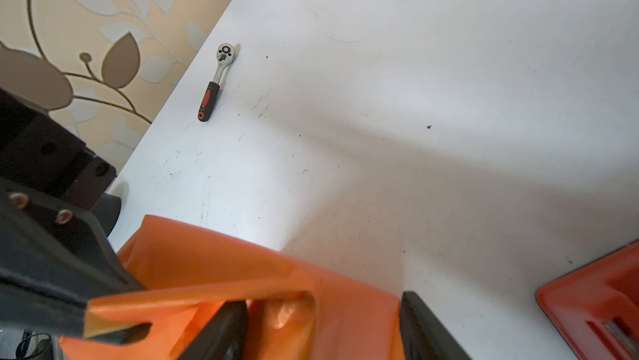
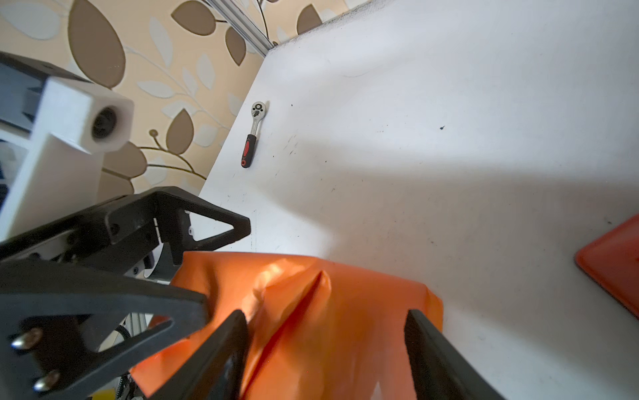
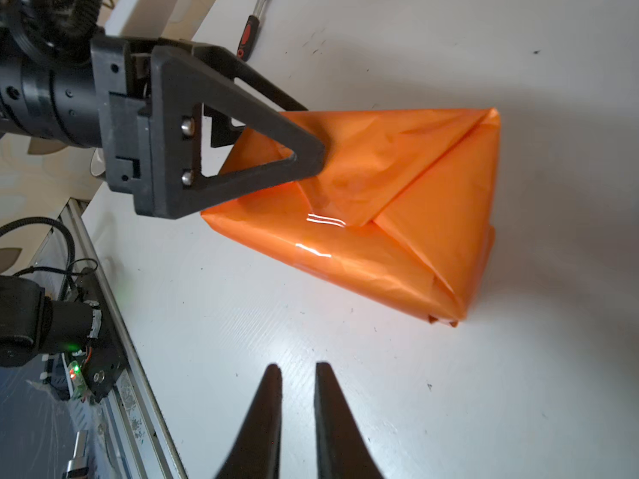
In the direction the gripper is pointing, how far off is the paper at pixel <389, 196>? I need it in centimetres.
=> around 4.8 centimetres
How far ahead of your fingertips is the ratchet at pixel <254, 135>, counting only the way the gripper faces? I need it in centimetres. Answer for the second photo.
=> around 40.9 centimetres
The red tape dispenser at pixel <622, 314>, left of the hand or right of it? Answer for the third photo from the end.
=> right
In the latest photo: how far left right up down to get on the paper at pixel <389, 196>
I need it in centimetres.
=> right by 3.9 centimetres, up by 4.0 centimetres
